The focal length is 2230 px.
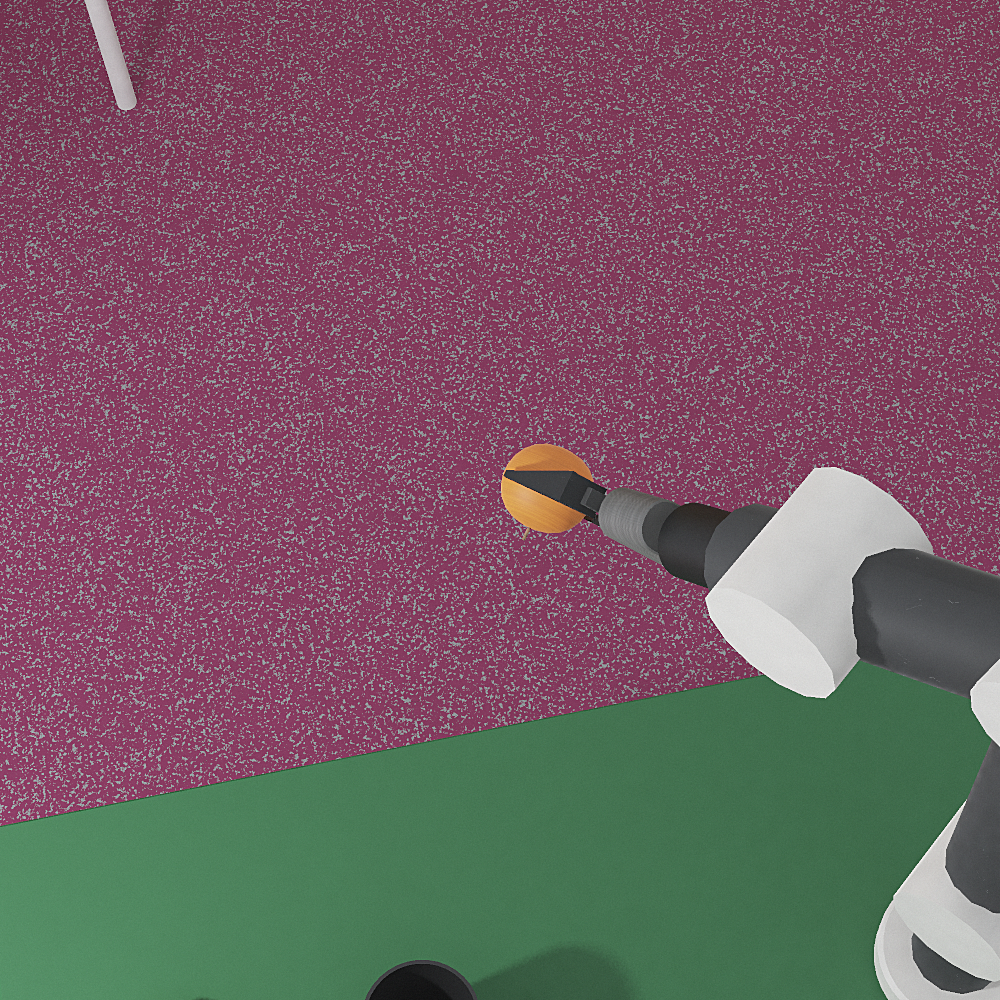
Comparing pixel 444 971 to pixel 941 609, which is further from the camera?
pixel 444 971

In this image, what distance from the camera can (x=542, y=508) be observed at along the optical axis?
1.581 m

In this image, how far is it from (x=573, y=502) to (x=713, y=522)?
0.374 ft

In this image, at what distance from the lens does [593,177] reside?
309.2 cm

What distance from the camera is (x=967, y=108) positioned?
3.119 meters

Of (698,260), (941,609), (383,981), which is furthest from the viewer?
(698,260)

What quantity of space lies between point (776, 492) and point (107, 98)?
3.701 feet

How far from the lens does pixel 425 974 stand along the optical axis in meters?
1.709

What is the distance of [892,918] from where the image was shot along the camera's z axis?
174.3 cm

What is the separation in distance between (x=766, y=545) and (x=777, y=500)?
5.110 ft

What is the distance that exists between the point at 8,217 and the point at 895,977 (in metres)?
1.863

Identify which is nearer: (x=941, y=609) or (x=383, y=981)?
(x=941, y=609)

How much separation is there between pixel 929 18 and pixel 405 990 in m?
1.944

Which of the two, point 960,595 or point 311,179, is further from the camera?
point 311,179

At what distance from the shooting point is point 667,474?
9.416 feet

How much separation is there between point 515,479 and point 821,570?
0.334m

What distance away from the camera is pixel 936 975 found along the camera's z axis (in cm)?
169.7

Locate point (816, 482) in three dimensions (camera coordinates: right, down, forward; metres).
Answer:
(0.187, -0.010, 1.322)

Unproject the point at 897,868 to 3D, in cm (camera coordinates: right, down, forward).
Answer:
(32.0, 29.7, 179.8)

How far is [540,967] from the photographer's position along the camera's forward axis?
177.3 cm

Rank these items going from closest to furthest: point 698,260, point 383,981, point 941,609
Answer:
point 941,609, point 383,981, point 698,260

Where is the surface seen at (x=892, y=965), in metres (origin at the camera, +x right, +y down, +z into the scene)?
(0.303, 0.360, 1.726)

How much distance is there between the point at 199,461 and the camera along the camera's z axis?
9.547 ft
